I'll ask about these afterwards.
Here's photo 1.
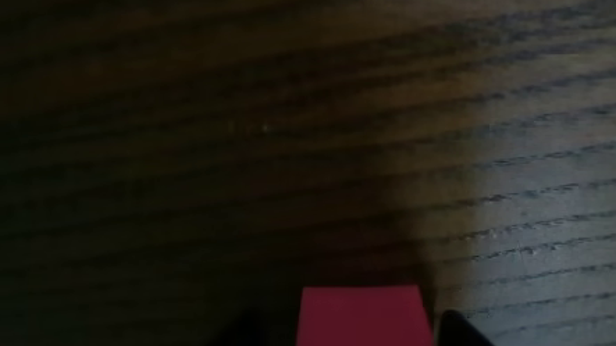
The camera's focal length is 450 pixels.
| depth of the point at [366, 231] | 9.7 centimeters |
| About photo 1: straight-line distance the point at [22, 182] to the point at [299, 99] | 6.0 centimeters |
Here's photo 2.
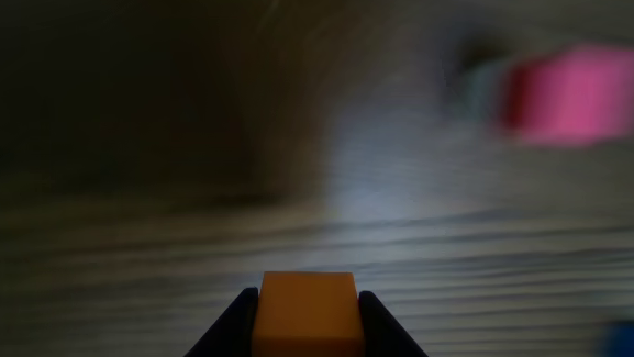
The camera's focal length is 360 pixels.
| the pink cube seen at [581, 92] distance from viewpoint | 11.7 centimeters |
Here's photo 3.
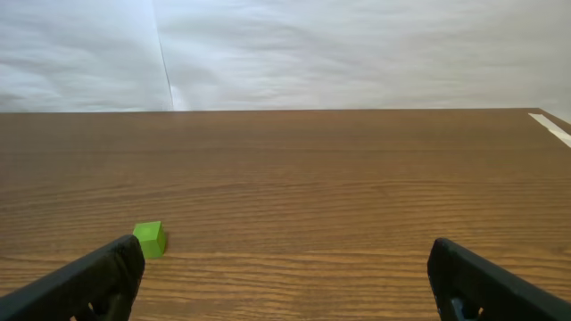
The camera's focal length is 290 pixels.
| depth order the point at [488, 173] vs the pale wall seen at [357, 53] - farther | the pale wall seen at [357, 53] |
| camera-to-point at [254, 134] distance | 53.5 centimeters |
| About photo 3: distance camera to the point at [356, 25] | 53.5 centimeters |
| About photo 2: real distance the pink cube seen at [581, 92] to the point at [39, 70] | 19.3 centimeters |
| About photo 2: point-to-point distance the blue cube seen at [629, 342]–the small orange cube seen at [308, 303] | 21.4 centimeters |
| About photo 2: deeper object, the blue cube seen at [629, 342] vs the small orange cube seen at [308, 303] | the blue cube |
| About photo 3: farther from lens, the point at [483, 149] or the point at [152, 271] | the point at [483, 149] |
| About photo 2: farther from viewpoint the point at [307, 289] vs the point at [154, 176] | the point at [154, 176] |
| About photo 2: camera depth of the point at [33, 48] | 13.1 centimeters |
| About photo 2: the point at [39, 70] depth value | 13.3 centimeters |
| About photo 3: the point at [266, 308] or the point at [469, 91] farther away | the point at [469, 91] |
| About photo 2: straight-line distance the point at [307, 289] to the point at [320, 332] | 1.5 centimeters |
